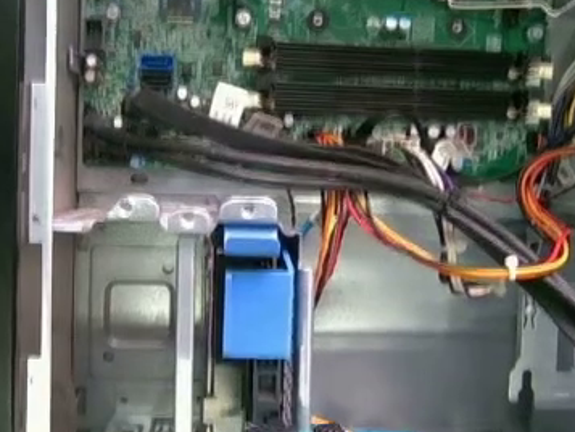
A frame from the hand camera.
Operator: For this image, is the metal cage near (128, 337) less than 10 centimeters away from the camera? Return a boolean.
Robot: false
Operator: Pick the nearer of the spot at pixel (189, 271) and the spot at pixel (537, 116).
Robot: the spot at pixel (189, 271)
Operator: How far from the spot at pixel (551, 423) is the metal cage near (128, 337)? Answer in cm.
Robot: 22.9 centimeters
